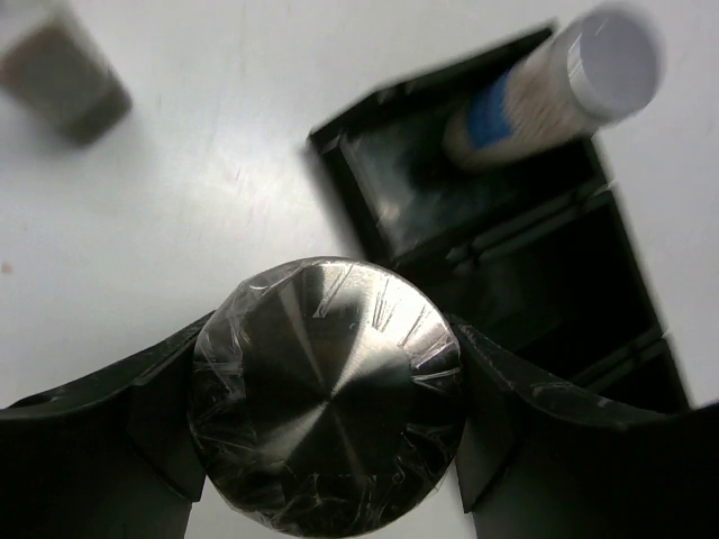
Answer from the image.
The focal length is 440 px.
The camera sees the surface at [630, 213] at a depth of 41.4 centimeters.
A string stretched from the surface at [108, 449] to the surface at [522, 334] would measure 35.9 centimeters.
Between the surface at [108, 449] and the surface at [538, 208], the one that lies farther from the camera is the surface at [538, 208].
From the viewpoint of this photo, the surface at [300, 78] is 33.5 centimeters away.
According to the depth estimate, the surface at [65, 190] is 29.8 centimeters from the camera.
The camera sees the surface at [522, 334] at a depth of 37.9 centimeters.
